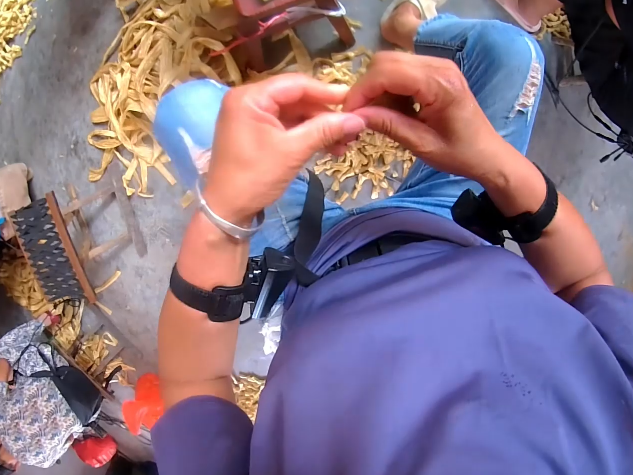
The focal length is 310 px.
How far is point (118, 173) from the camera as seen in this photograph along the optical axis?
82.1 centimetres

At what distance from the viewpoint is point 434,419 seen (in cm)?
14.5

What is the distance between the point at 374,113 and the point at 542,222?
17.1 cm

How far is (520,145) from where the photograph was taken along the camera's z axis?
32.3cm

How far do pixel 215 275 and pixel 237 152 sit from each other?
9.5 cm

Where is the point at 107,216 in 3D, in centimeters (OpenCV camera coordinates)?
(-72.6, -7.7, 89.6)

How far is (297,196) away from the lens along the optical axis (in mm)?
406

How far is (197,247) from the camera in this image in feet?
0.685

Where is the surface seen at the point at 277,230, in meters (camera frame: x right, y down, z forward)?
(-0.049, -0.009, 0.384)

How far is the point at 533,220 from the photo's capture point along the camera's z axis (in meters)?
0.213

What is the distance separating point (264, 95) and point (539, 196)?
8.81 inches

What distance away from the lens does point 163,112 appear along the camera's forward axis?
301 millimetres

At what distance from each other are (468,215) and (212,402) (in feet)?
0.956

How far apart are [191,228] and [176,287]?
0.188 ft

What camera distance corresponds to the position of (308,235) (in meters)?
0.382

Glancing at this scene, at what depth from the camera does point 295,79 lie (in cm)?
18.0

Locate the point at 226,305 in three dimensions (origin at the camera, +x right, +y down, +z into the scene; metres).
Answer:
(-0.074, 0.056, 0.240)
